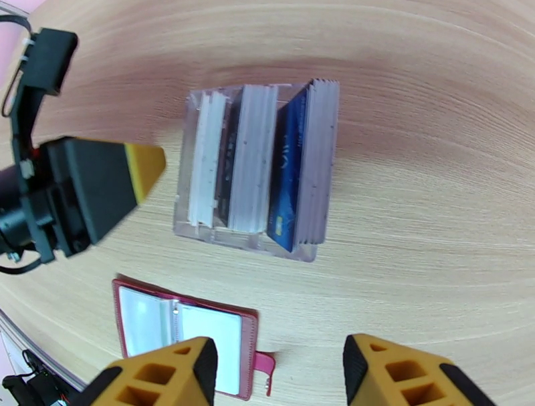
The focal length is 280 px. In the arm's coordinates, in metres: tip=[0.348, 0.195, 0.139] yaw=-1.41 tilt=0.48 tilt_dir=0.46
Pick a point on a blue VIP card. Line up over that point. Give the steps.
Blue VIP card: pixel (290, 130)
Where the gripper would land: (306, 267)
Offset right in the picture ≈ -0.004 m
Offset up in the picture ≈ 0.091 m
Picture right, in the arm's axes = (cos(yaw), sin(yaw)) = (cos(-1.41), sin(-1.41)) = (0.160, -0.987)
Picture up, in the arm's axes = (-sin(yaw), cos(yaw)) = (0.987, 0.160)
Move = offset right * picture right + offset up * picture up = -0.004 * (0.160, -0.987) + 0.091 * (0.987, 0.160) = (0.089, 0.019) m
Target = tip + move = (0.348, 0.195) + (0.089, 0.019) = (0.437, 0.214) m
Length of the move = sqrt(0.089^2 + 0.019^2) = 0.091 m
Lined up already (within 0.02 m)? 0.091 >= 0.02, so no
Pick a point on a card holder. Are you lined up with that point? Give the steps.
Card holder: pixel (140, 300)
Where the gripper would land: (306, 267)
Offset right in the picture ≈ -0.158 m
Offset up in the picture ≈ -0.041 m
Picture right, in the arm's axes = (cos(yaw), sin(yaw)) = (cos(-1.41), sin(-1.41)) = (0.160, -0.987)
Picture up, in the arm's axes = (-sin(yaw), cos(yaw)) = (0.987, 0.160)
Move = offset right * picture right + offset up * picture up = -0.158 * (0.160, -0.987) + (-0.041) * (0.987, 0.160) = (-0.066, 0.149) m
Target = tip + move = (0.348, 0.195) + (-0.066, 0.149) = (0.282, 0.344) m
Length of the move = sqrt((-0.066)^2 + 0.149^2) = 0.163 m
Lined up (within 0.02 m)? 0.163 >= 0.02, so no
